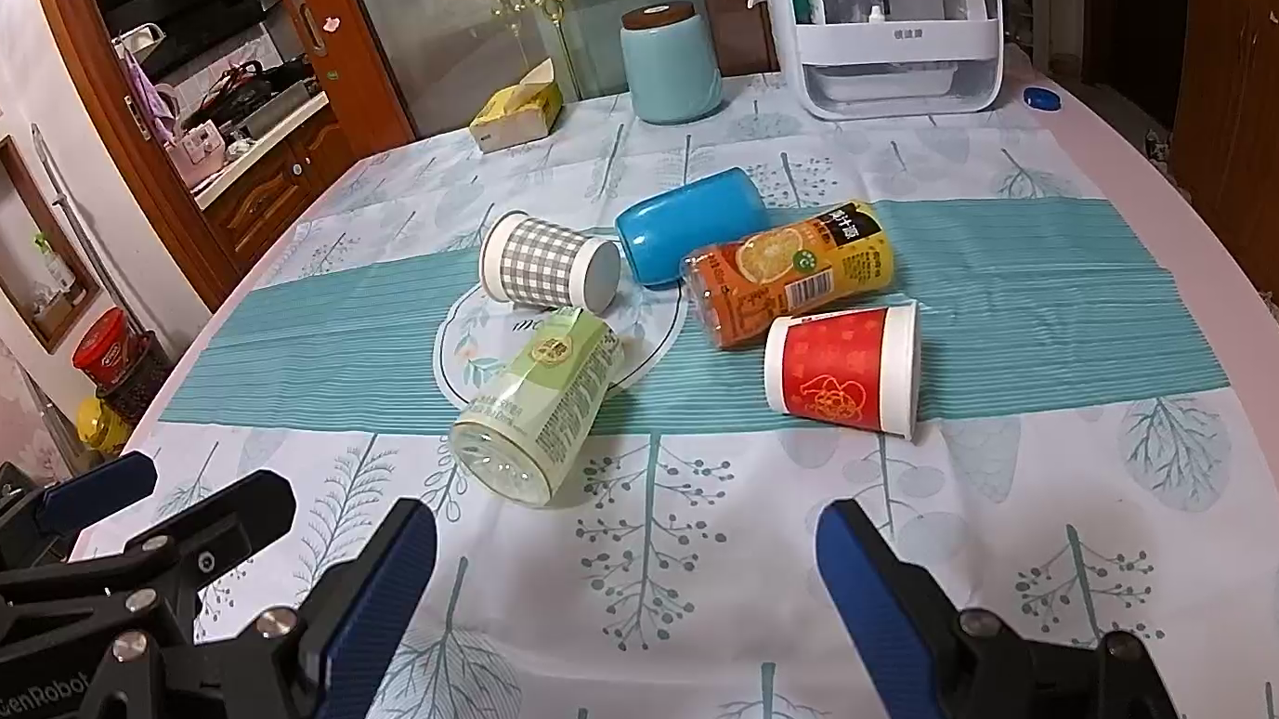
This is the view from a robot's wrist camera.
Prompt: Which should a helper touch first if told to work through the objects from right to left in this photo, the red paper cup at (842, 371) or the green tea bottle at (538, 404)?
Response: the red paper cup

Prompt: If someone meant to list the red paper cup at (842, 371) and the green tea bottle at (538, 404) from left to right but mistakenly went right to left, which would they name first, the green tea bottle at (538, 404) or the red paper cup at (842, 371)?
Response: the red paper cup

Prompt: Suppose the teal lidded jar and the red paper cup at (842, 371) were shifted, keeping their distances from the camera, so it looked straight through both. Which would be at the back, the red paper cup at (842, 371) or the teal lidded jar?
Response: the teal lidded jar

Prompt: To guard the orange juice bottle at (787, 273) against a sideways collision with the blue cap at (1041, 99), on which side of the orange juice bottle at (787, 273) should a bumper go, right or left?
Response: right

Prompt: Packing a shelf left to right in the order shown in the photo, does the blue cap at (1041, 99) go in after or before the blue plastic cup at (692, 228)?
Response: after

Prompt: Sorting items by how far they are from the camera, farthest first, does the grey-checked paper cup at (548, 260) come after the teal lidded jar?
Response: yes

